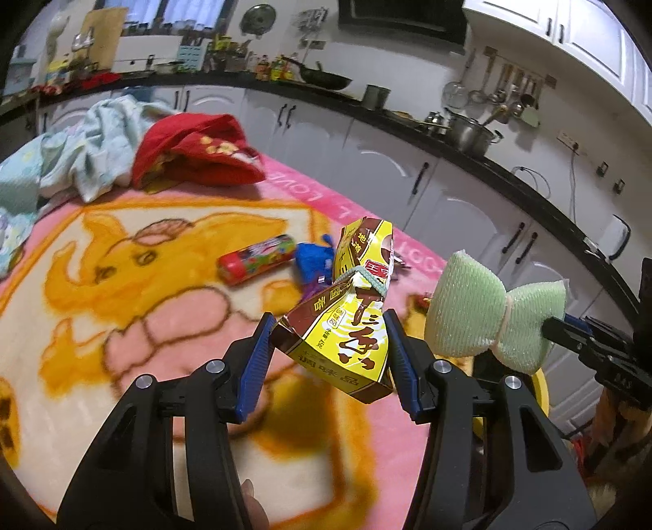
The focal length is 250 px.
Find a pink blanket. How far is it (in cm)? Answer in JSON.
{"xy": [122, 326], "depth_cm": 15.8}
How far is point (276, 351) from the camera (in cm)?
20.2
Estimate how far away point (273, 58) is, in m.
1.581
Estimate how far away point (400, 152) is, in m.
0.842
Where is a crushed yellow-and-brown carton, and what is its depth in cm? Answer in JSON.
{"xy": [338, 326], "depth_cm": 9.8}
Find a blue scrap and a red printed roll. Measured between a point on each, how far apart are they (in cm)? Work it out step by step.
Blue scrap: at (312, 261), depth ≈ 26.0 cm
Red printed roll: at (257, 263), depth ≈ 24.7 cm
Difference across the image ≈ 5.5 cm
Depth difference = 26.0 - 24.7 = 1.3 cm
Total distance = √(difference across the image² + depth difference²) = √(5.5² + 1.3²) = 5.7 cm
